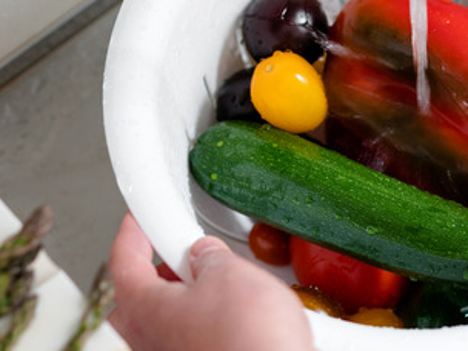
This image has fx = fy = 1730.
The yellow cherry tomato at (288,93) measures three centimetres across.
